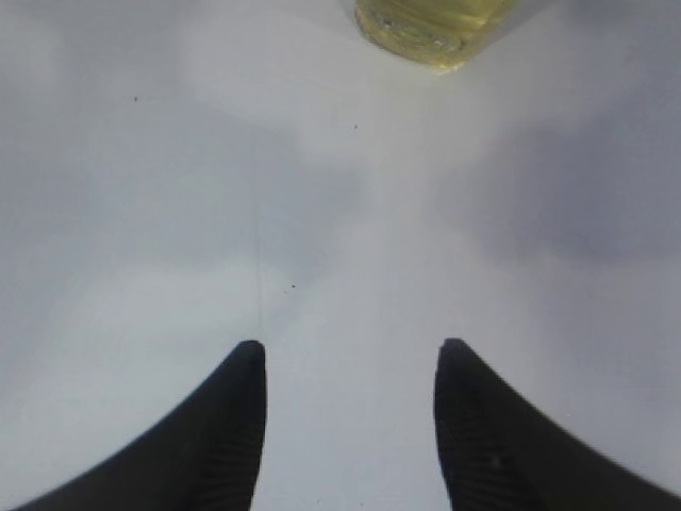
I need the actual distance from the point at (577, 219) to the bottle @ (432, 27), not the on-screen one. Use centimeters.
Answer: roughly 11.4 cm
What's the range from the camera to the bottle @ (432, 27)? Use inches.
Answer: Depth: 8.3 in.
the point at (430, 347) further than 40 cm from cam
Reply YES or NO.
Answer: NO
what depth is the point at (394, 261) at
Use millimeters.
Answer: Roughly 251 mm.
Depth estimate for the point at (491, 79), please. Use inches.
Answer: Its depth is about 9.8 in.
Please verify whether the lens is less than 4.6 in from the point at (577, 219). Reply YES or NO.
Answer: NO
